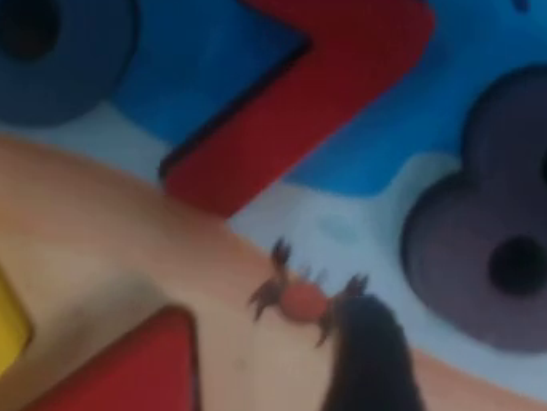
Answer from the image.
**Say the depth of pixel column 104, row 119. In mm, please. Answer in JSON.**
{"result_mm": 136}

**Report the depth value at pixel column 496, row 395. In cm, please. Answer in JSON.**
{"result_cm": 15.1}

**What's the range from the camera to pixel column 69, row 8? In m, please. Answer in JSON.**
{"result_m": 0.128}

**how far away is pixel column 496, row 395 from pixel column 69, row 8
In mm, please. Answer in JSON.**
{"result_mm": 86}

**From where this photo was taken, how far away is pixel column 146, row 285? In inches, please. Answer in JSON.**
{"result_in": 5.6}

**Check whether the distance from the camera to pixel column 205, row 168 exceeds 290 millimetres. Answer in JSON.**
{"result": false}

